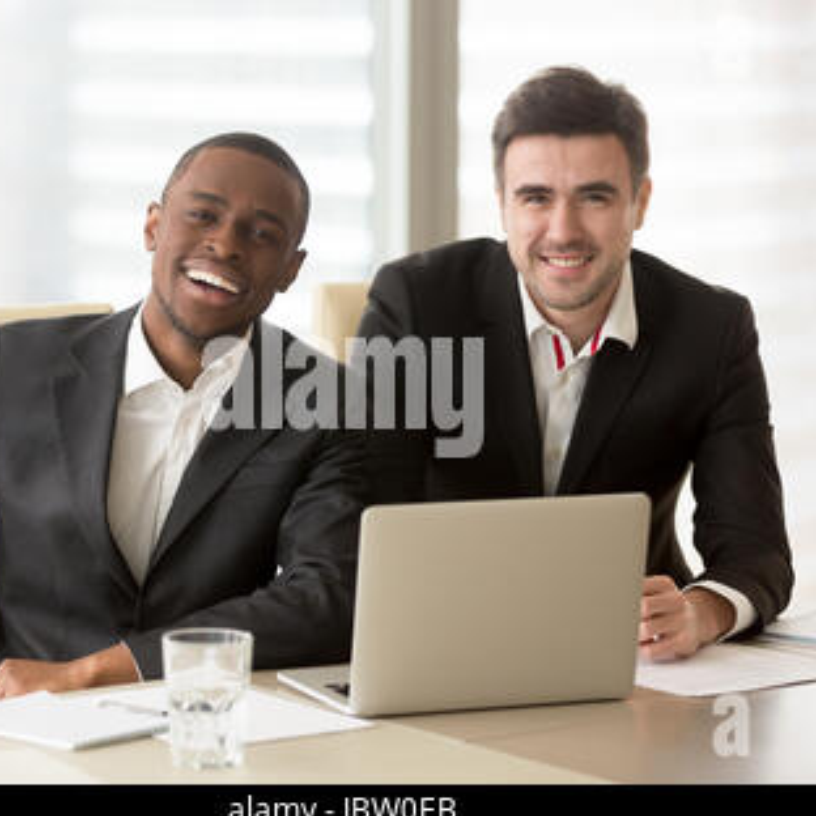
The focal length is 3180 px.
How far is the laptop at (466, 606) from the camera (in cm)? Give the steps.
Edges: (279, 673), (636, 657)
Actual size across the line of sight ≈ 33.1 cm
Size in pixels = √((636 - 279)² + (673 - 657)²) = 357 px
Depth = focal length × actual size / size in pixels = 3180 × 33.1 / 357 = 294.8 cm
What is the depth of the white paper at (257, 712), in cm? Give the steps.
Edges: (95, 694), (370, 724)
Actual size across the line of sight ≈ 25.3 cm
Size in pixels = √((370 - 95)² + (724 - 694)²) = 277 px
Depth = focal length × actual size / size in pixels = 3180 × 25.3 / 277 = 290.4 cm
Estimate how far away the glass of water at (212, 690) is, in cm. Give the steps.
Edges: (207, 627), (207, 769)
Actual size across the line of sight ≈ 12.4 cm
Size in pixels = 769 - 627 = 142 px
Depth = focal length × actual size / size in pixels = 3180 × 12.4 / 142 = 277.7 cm
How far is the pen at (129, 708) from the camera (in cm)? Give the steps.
Edges: (101, 700), (167, 715)
Actual size across the line of sight ≈ 6.2 cm
Size in pixels = √((167 - 101)² + (715 - 700)²) = 68 px
Depth = focal length × actual size / size in pixels = 3180 × 6.2 / 68 = 289.9 cm
